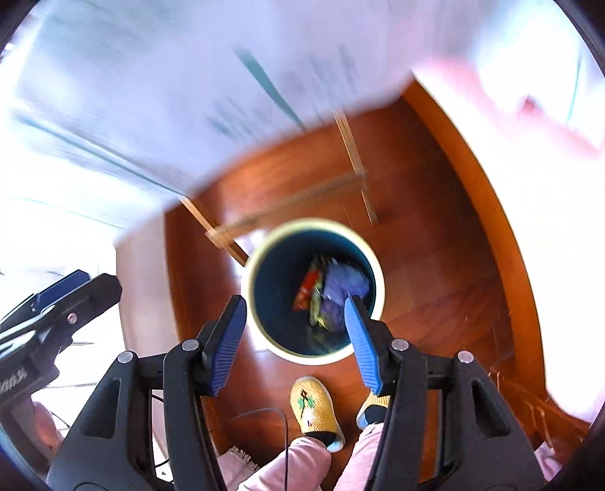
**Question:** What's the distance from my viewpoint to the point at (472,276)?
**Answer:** approximately 47.7 centimetres

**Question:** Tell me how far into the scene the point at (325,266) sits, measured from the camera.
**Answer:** approximately 48.5 centimetres

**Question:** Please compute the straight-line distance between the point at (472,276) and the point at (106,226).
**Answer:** approximately 71.5 centimetres

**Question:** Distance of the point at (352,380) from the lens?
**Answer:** approximately 52.9 centimetres

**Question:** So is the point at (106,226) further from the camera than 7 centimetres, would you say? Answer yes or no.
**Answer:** yes

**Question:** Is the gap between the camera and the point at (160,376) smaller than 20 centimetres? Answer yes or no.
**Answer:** yes

